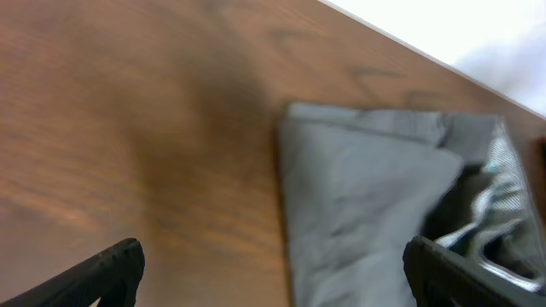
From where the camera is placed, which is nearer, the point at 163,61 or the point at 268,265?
the point at 268,265

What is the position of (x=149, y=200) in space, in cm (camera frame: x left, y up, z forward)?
(10.2, -3.8, 22.5)

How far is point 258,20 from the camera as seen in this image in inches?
13.02

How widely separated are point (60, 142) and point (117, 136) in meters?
0.039

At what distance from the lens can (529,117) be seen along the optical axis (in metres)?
0.515

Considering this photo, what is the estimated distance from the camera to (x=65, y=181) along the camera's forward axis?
0.206m

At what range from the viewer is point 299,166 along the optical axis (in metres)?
0.251

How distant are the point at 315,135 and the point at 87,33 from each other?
22.5 centimetres

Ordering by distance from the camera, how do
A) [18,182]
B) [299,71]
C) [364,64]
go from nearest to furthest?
[18,182], [299,71], [364,64]

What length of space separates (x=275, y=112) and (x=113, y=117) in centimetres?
15.2

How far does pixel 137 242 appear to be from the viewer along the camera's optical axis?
0.093 metres

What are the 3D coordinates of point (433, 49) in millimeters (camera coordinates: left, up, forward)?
(-251, 165, 435)

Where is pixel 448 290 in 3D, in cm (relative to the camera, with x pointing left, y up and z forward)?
(-4.7, -3.7, 7.4)

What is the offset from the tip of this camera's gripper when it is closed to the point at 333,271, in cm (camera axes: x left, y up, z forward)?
(-4.7, -6.0, 12.4)

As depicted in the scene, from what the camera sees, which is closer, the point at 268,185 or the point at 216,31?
the point at 268,185

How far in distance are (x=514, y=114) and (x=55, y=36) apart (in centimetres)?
67.8

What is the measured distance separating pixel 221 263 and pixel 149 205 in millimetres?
76

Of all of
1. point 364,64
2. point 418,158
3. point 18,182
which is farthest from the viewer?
point 364,64

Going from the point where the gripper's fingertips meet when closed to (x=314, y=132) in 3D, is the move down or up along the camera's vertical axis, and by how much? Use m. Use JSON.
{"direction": "up", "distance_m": 0.053}

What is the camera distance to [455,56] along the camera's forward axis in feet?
1.443

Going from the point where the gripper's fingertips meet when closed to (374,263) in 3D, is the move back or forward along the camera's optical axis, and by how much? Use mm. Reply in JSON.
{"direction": "forward", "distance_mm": 121}

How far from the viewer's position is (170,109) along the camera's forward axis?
0.255m

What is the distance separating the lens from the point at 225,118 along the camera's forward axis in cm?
27.4

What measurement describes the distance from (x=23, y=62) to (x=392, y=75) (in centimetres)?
41.1

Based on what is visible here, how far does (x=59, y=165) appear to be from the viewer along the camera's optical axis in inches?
8.18

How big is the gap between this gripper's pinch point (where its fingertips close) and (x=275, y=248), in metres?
0.166

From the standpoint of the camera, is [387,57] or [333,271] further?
[387,57]
